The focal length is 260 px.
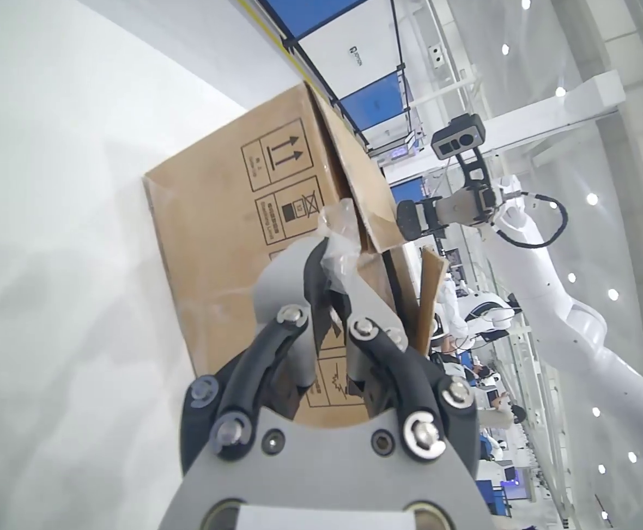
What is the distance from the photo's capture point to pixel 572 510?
4436 mm

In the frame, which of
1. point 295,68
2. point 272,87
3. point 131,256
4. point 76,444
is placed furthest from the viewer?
point 295,68

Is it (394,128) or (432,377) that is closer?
(432,377)

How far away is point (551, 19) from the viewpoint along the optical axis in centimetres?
370.6

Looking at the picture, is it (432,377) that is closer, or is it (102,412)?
(432,377)

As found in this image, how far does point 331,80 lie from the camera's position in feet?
10.260

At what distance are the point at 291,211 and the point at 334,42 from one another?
3.301m

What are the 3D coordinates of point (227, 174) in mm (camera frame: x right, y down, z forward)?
(-68, -66, 188)

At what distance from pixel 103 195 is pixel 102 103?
82 mm

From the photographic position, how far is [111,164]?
0.658ft

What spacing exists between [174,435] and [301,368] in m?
0.171

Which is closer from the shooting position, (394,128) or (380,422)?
(380,422)

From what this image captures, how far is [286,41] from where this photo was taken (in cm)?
238.1

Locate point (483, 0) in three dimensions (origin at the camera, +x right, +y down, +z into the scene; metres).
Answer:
(3.201, -5.266, 4.484)

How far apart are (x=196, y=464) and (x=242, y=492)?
12mm

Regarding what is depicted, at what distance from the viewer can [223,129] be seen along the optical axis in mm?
187

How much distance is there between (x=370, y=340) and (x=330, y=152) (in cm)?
12.8

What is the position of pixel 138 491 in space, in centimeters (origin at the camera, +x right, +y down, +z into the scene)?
(-11.9, 14.6, 16.3)

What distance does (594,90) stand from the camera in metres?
3.232

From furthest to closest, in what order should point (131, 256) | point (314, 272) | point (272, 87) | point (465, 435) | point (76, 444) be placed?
point (272, 87)
point (131, 256)
point (76, 444)
point (314, 272)
point (465, 435)

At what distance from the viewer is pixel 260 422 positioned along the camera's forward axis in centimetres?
6.4

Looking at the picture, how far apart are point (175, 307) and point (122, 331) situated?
4.6 cm

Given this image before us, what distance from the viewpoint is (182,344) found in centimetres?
22.0
